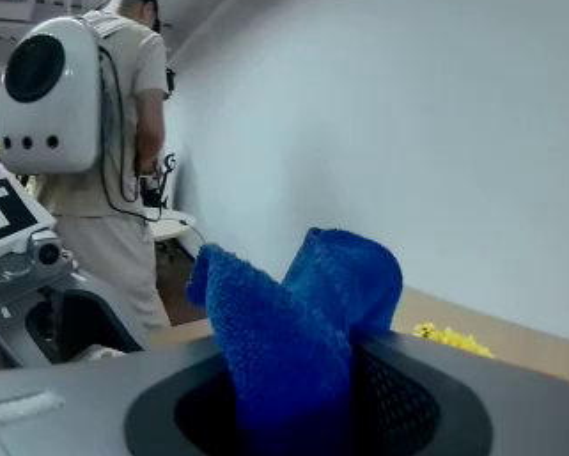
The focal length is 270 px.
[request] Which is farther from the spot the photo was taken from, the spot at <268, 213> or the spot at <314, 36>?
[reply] The spot at <268, 213>.
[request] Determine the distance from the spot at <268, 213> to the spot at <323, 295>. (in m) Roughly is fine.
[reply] About 1.57 meters.
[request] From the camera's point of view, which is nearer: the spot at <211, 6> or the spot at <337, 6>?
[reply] The spot at <337, 6>.
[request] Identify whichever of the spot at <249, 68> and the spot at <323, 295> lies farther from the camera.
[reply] The spot at <249, 68>.
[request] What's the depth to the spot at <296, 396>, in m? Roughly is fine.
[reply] About 0.08 meters.
